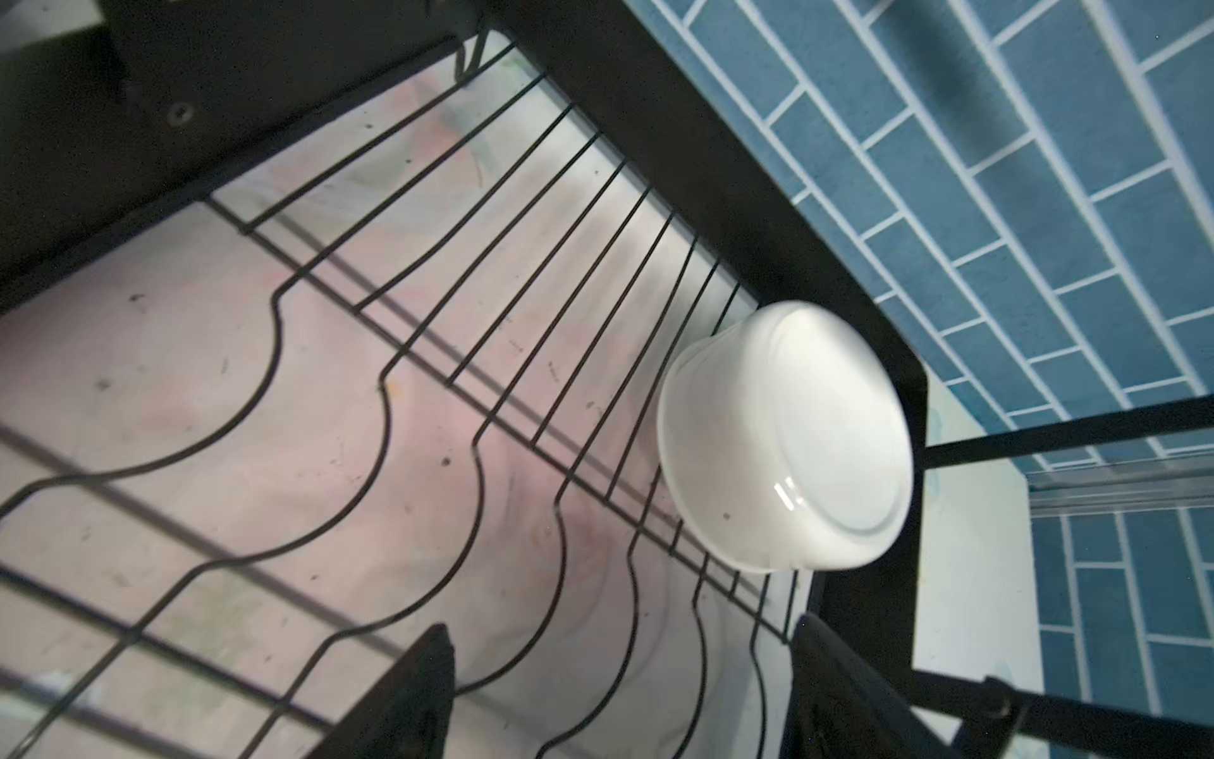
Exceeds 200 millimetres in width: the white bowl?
no
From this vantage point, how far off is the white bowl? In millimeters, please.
155 millimetres
